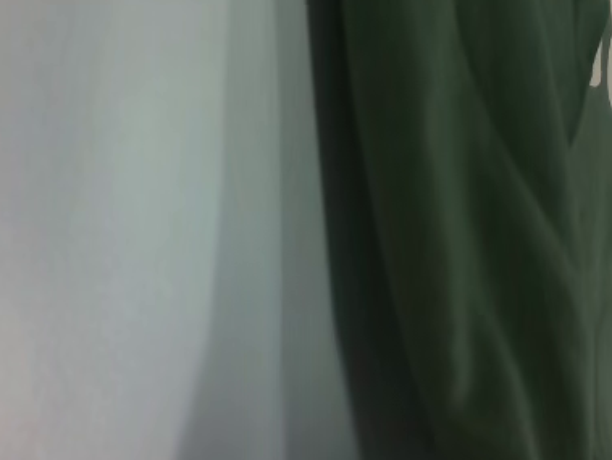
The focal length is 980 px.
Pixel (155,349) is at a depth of 145 millimeters.
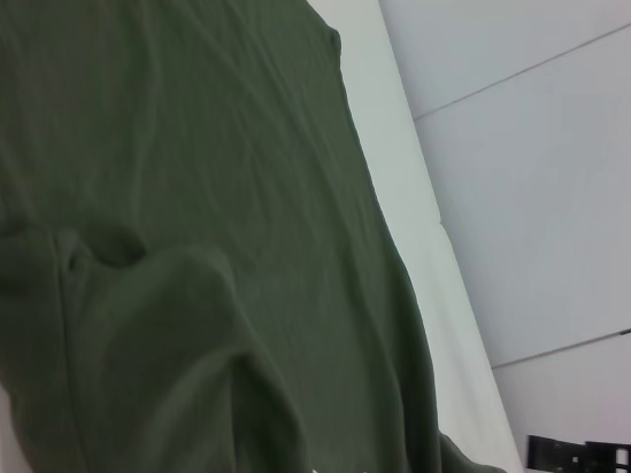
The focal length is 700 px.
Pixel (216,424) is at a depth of 237 millimeters.
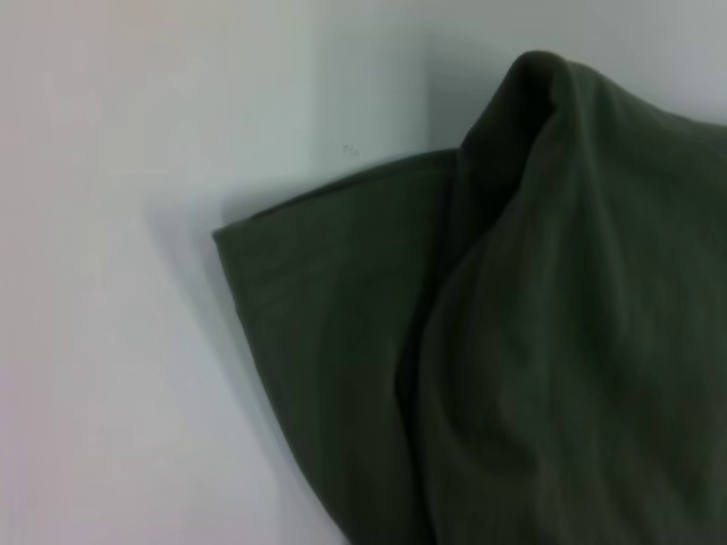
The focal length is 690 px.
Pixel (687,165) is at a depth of 195 millimeters.
